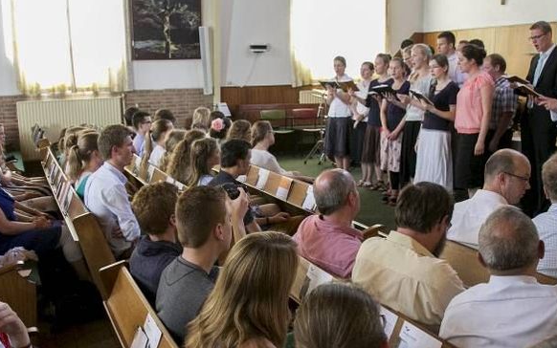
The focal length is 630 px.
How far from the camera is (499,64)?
574cm

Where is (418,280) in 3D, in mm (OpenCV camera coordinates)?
(468, 358, 2096)

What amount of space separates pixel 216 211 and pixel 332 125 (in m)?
6.44

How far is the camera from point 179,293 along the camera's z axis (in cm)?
204

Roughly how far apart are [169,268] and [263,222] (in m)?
2.02

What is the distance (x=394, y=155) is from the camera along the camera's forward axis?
7.02 m

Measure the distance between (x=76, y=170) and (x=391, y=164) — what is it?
3514 millimetres

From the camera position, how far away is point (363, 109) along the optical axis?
8.05 meters

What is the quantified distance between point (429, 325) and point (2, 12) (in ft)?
31.7

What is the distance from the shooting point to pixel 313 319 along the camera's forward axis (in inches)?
50.1

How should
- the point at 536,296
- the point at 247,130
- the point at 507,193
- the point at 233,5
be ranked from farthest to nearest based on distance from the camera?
the point at 233,5
the point at 247,130
the point at 507,193
the point at 536,296

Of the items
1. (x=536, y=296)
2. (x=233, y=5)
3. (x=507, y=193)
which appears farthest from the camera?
(x=233, y=5)

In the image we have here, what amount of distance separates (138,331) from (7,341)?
0.44 metres

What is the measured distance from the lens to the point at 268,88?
466 inches

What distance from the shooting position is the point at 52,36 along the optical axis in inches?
401

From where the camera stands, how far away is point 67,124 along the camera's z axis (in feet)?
33.5

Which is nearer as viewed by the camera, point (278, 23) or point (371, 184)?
point (371, 184)

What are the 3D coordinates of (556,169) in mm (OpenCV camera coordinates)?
(1124, -15, 2588)

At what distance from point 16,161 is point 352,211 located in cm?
758

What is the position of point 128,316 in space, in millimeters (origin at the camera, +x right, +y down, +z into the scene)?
(-553, 528, 2268)

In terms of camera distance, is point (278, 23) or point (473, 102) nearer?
point (473, 102)

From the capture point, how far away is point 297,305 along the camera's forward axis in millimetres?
2668

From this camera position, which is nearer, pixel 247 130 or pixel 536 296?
pixel 536 296
